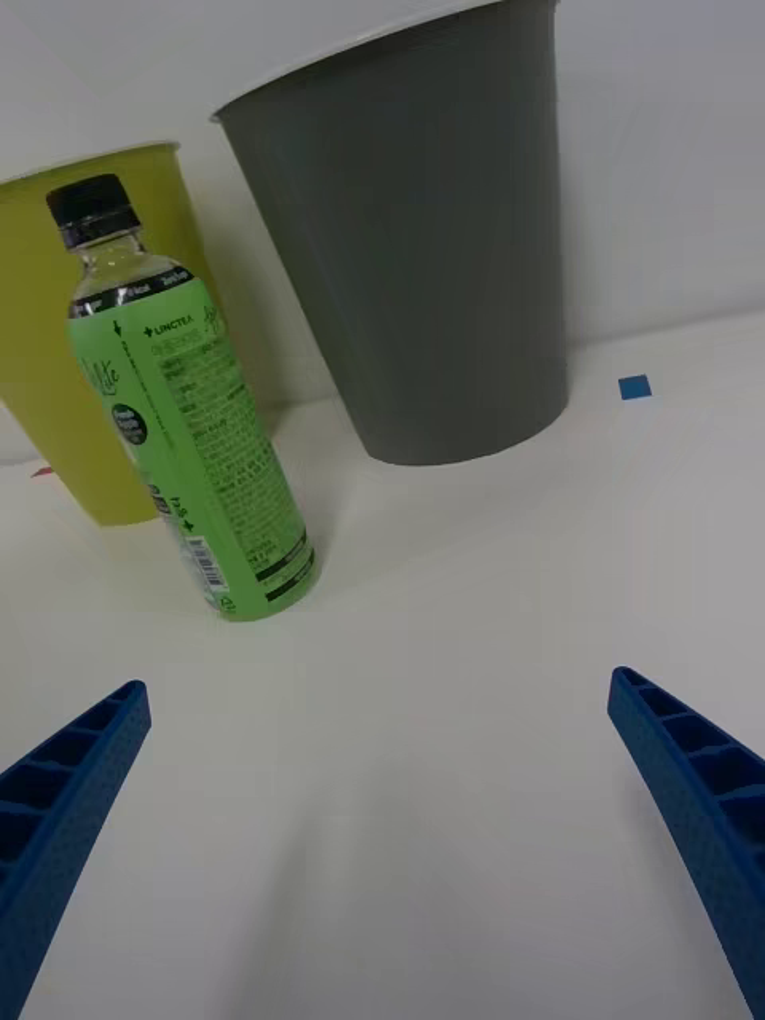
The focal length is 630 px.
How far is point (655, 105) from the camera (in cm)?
42.2
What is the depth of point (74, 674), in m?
0.326
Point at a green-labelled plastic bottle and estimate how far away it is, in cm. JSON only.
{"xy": [190, 415], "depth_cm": 26.5}
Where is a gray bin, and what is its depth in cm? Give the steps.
Location: (431, 255)
Endpoints: (371, 30), (547, 426)
Apparent span = √((547 − 371)² + (426 − 30)²) = 433 px
Actual span ≈ 23.8 cm
Distance = focal length × actual span ÷ apparent span = 630 × 23.8 ÷ 433 = 34.6 cm
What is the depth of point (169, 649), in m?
0.321
